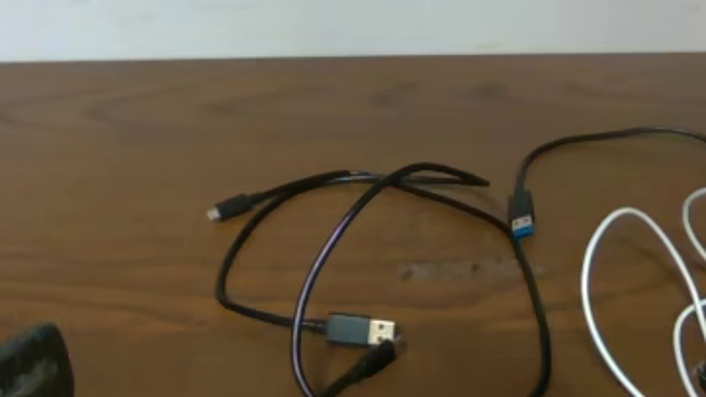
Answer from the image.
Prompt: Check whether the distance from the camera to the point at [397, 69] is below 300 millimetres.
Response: no

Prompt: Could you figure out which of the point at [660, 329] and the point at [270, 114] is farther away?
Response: the point at [270, 114]

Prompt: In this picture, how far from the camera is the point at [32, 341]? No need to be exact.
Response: 88 millimetres

